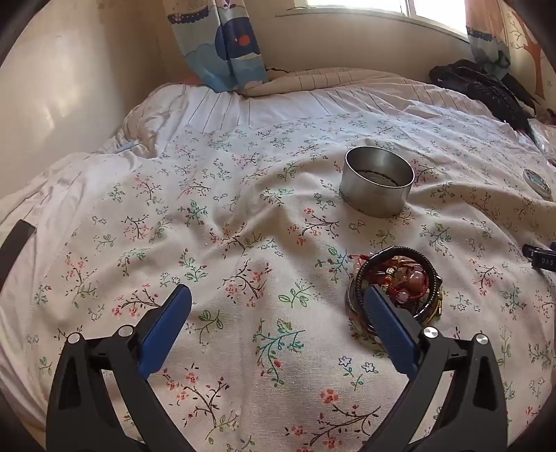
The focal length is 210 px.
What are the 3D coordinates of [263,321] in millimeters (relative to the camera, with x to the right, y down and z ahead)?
(-9, 74, 154)

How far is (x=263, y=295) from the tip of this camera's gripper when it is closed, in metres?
0.052

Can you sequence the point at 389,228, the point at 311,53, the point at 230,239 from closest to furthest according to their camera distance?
the point at 389,228
the point at 230,239
the point at 311,53

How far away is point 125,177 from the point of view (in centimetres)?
31.1

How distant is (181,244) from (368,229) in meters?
0.226

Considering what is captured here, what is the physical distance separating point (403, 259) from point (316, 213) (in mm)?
114

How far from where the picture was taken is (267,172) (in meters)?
0.311

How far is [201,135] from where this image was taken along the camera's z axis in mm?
551

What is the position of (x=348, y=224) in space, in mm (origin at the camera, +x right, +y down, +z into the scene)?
(83, -2, 237)

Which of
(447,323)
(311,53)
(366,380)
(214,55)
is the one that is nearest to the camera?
(366,380)

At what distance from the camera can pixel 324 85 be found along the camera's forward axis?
2.371 feet

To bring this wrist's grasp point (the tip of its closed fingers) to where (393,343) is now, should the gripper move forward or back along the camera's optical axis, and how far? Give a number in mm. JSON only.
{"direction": "back", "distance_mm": 62}

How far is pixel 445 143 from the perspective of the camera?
31.8 cm

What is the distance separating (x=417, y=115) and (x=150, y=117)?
0.847 metres

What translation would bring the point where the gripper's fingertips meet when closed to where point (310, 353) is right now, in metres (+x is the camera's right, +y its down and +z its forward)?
(0.024, 0.051, -0.004)

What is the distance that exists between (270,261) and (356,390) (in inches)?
5.44

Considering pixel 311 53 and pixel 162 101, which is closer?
pixel 162 101

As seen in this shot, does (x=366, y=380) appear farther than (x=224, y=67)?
No

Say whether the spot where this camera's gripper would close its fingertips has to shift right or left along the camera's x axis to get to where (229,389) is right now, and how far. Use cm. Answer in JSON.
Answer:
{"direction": "left", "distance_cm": 3.6}

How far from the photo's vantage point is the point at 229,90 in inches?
30.00

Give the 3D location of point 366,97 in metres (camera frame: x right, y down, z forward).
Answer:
(0.313, -0.446, 0.597)

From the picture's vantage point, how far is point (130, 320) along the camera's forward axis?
0.153m

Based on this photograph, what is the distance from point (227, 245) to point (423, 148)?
37.2 cm

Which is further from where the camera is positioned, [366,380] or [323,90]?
[323,90]

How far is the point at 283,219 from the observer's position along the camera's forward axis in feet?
0.813

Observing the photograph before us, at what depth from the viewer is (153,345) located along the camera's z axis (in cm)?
6.5

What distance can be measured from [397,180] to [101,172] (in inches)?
20.45
